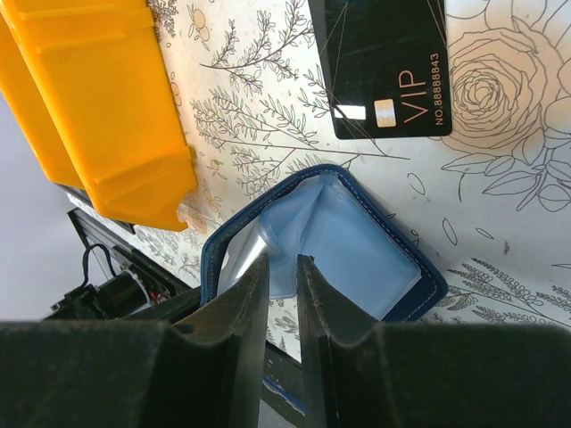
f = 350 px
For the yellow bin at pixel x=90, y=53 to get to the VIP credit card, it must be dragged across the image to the right.
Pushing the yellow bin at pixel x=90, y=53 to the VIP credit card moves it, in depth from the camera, closer
